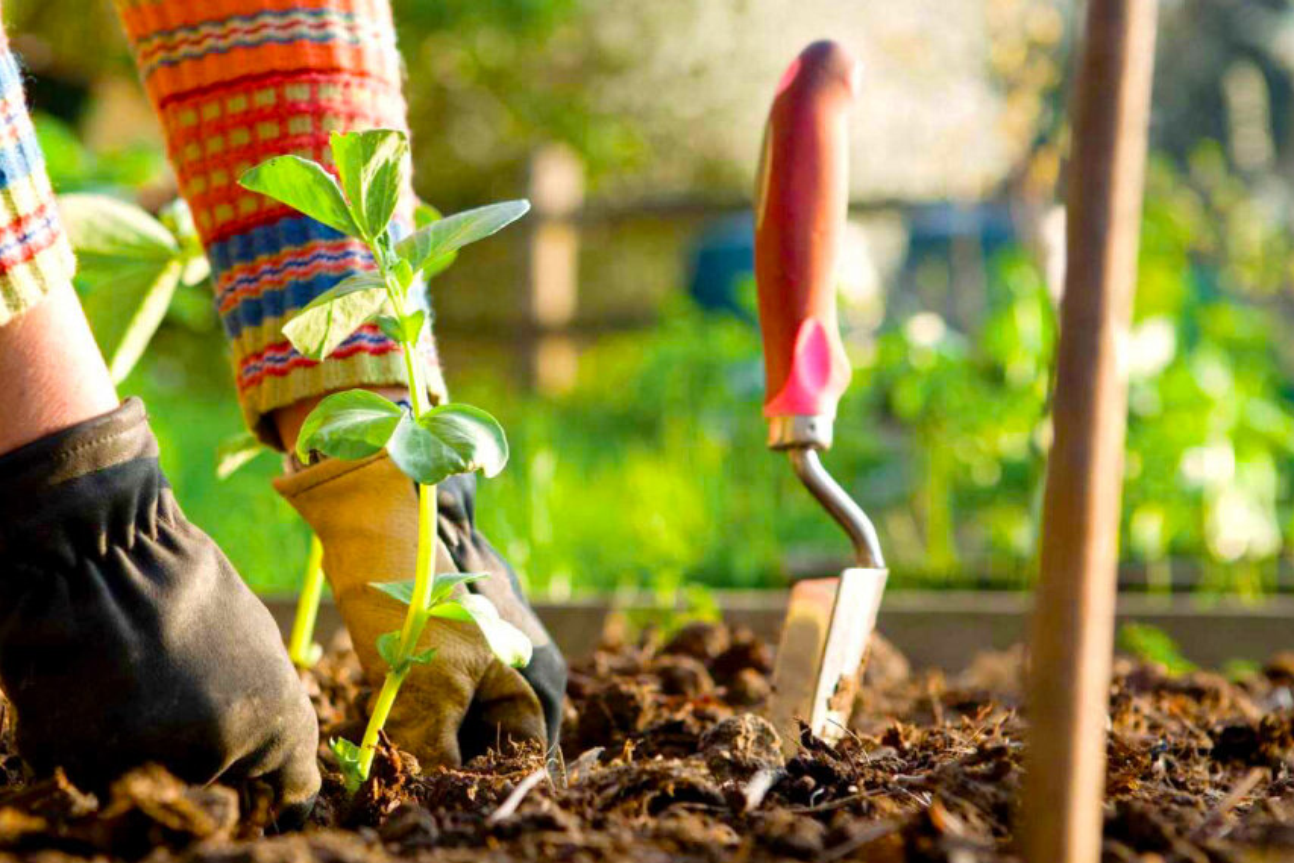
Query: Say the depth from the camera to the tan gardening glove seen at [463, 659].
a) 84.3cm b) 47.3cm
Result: a
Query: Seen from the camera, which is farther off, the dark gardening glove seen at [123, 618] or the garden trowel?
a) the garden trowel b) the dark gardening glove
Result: a
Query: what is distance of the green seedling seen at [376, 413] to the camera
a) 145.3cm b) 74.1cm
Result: b
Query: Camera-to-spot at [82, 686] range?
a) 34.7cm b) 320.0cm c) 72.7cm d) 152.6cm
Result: c
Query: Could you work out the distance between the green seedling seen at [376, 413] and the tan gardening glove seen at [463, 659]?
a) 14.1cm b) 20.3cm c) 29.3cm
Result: a
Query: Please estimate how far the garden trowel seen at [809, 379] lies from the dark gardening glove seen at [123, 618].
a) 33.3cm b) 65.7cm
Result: a
